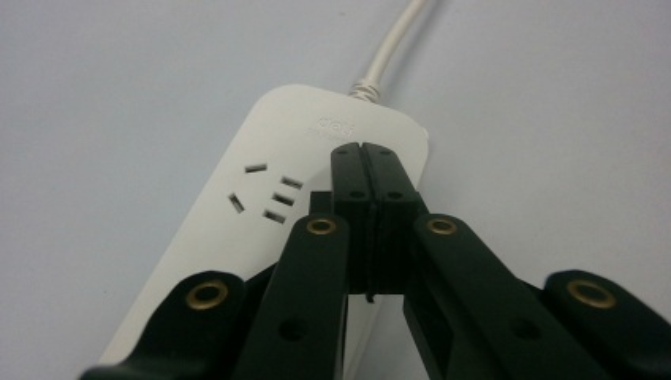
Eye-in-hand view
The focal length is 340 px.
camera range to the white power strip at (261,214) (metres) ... 0.11
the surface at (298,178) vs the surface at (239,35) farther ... surface at (239,35)
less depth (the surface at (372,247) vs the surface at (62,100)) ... surface at (372,247)
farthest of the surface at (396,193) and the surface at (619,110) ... surface at (619,110)
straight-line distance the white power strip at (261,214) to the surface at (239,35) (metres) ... 0.13
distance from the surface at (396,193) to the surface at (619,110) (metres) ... 0.13
